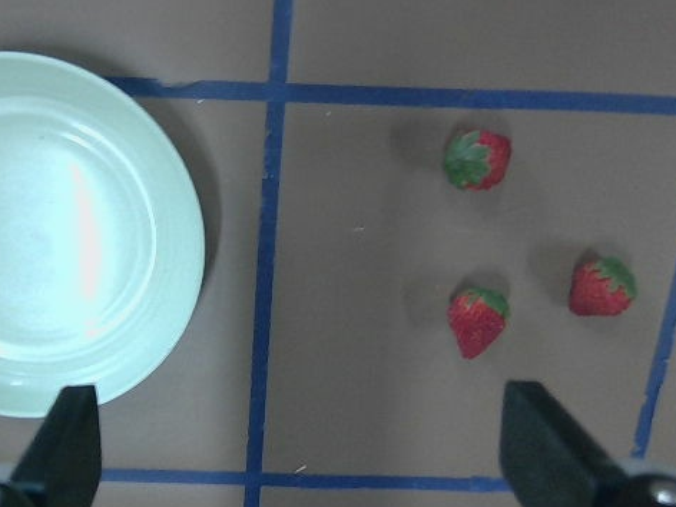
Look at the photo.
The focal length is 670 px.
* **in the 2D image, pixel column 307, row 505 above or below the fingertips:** below
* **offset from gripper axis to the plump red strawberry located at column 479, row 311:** right 108 millimetres and down 44 millimetres
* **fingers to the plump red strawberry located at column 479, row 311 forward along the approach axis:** 204 millimetres
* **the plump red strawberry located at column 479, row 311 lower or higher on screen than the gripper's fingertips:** higher
